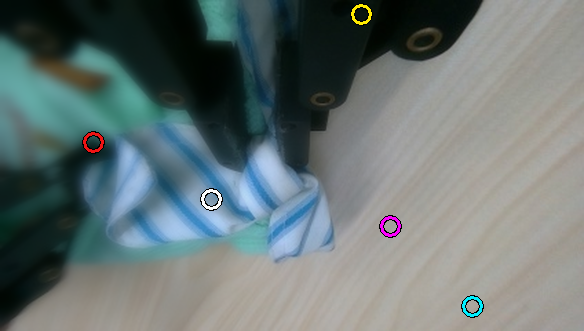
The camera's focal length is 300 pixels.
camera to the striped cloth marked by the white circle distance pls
Around 0.11 meters.
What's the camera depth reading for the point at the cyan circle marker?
Around 0.18 meters.
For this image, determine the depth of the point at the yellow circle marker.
Around 0.05 meters.
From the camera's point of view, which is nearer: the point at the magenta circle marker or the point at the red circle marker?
The point at the red circle marker.
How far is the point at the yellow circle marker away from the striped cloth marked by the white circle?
Around 0.09 meters.
